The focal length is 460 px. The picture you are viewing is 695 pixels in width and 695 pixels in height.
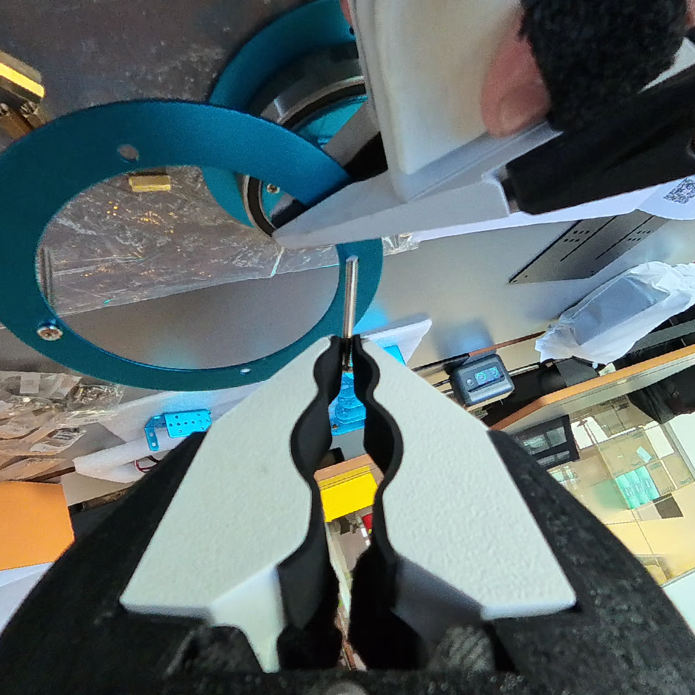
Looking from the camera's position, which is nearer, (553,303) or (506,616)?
(506,616)

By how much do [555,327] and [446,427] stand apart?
559 mm

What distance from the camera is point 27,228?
12.0 cm

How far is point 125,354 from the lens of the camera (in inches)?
12.44

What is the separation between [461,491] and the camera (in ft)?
0.260

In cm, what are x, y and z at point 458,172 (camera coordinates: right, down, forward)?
(2.5, -3.9, 10.9)

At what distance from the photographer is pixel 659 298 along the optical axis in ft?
1.666

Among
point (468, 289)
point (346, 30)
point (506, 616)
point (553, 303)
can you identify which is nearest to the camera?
point (506, 616)

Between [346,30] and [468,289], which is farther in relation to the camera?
[468,289]

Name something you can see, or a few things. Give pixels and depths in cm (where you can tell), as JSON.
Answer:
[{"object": "long machine screw", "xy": [349, 293], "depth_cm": 15.1}, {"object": "flat blue ring plate", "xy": [3, 221]}]

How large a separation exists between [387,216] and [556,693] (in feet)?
0.335

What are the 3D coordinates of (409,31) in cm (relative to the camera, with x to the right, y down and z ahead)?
(1.1, -5.6, 8.9)

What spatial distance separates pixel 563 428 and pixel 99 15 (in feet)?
8.953

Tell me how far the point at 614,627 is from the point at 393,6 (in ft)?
0.338

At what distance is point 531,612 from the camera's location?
0.059 m

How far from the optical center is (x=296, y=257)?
0.936 ft

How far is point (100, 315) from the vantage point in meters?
0.269

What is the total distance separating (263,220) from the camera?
0.223m
